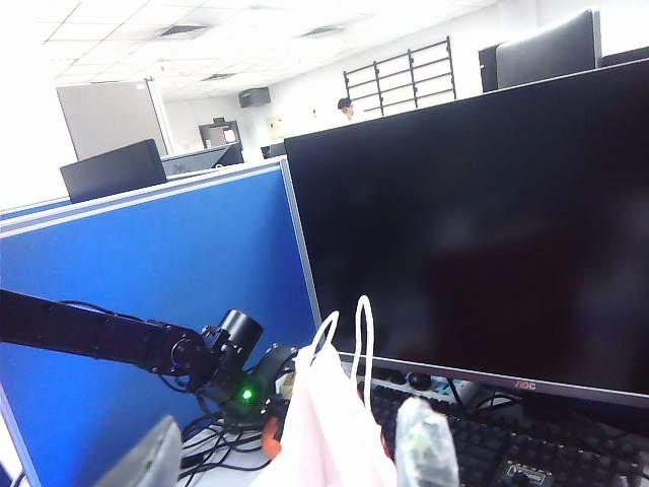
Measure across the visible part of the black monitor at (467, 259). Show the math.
Physical span: about 34.7 cm
Opposite edges: (467, 99), (467, 368)
Span in pixels = 368 - 99 = 269 px
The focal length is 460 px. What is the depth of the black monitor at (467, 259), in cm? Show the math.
Depth = focal length * physical span / span in pixels = 460 * 34.7 / 269 = 59.3 cm
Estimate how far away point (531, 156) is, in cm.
50.2
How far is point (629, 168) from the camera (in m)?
0.46
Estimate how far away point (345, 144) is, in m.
0.63
